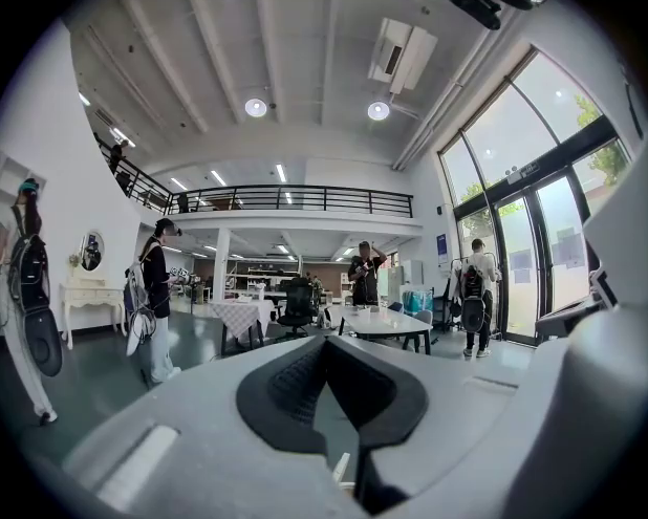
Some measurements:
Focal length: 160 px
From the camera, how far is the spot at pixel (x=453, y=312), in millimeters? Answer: About 2587 mm.
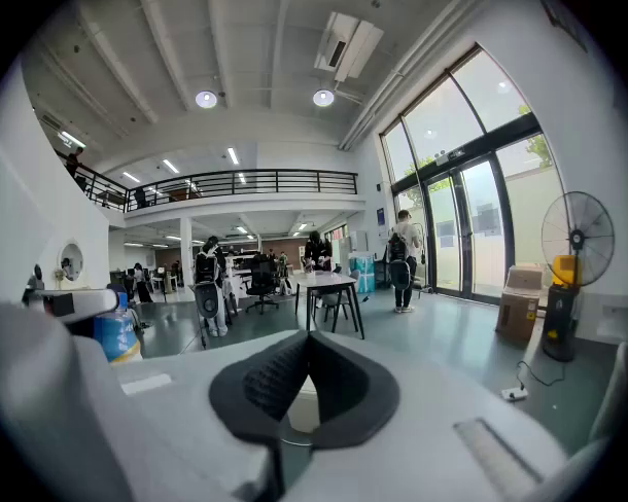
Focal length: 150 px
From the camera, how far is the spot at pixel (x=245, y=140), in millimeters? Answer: About 4108 mm.
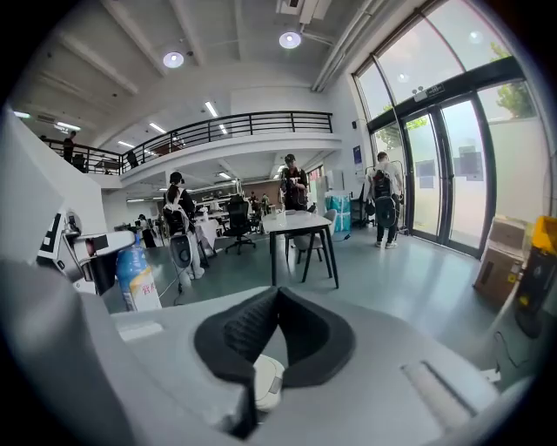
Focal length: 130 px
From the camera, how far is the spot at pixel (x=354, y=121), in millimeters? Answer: About 2655 mm.
